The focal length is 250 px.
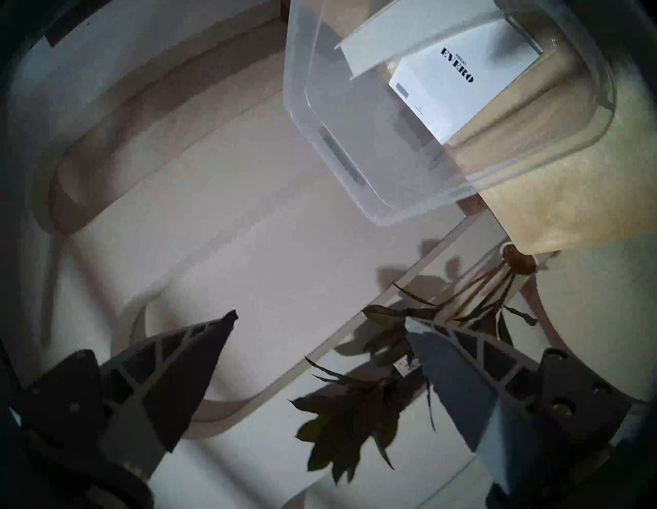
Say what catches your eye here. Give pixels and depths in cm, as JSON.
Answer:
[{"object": "box", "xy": [301, 116], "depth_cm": 44.5}]

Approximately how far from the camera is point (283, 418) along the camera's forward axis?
3.619 feet

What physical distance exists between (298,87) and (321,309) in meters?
1.16

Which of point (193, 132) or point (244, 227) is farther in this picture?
point (193, 132)

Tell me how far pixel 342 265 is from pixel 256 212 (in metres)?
0.57

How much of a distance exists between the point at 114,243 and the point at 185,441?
1042 mm

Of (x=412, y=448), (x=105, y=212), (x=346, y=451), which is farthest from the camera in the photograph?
(x=412, y=448)

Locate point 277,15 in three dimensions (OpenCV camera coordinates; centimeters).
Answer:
(-36.0, -184.8, 163.3)

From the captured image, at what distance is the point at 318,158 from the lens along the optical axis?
1342 mm

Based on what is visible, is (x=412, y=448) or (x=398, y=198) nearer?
(x=398, y=198)

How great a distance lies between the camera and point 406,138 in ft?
1.58

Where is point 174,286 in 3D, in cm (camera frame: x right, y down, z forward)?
(-82.5, 18.3, 131.7)

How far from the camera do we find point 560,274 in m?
1.20

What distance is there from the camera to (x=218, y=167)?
1261 millimetres

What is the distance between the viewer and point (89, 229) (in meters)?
1.13

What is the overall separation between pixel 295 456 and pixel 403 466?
27.29 inches

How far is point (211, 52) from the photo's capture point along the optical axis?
5.165ft

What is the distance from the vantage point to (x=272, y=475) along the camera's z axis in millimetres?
1052
